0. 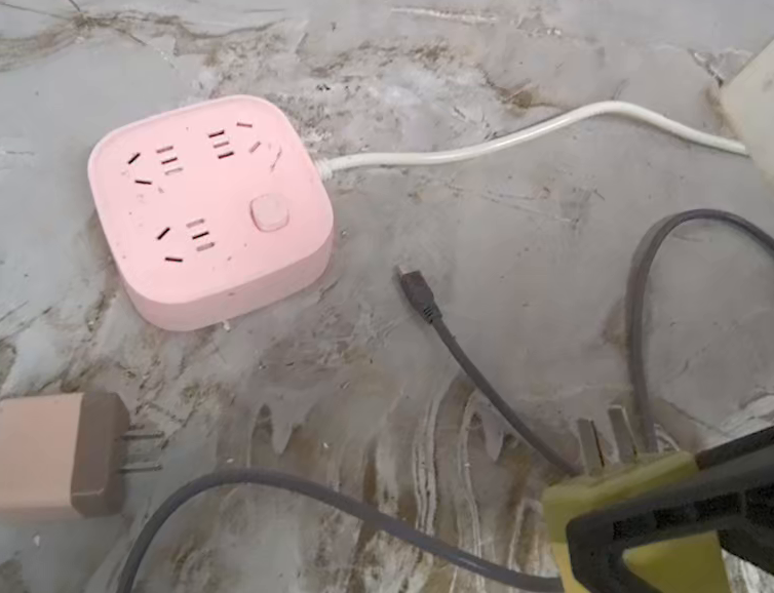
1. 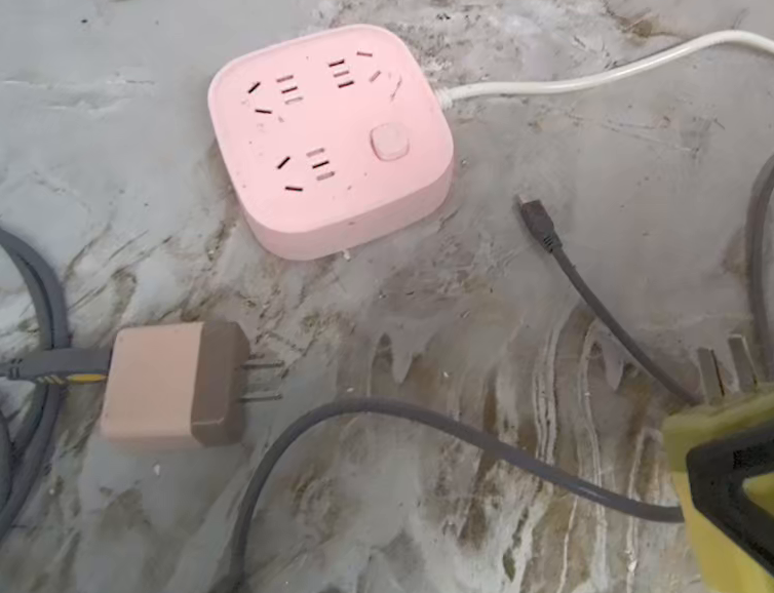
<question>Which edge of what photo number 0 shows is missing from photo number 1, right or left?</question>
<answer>right</answer>
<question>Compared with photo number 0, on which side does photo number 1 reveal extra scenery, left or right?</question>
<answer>left</answer>
